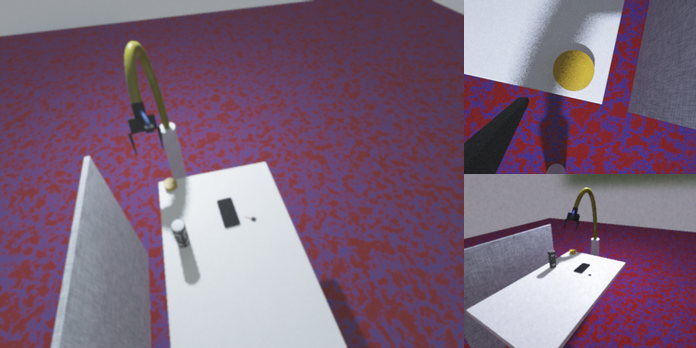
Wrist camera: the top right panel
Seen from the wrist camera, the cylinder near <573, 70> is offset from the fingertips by 2 in left.
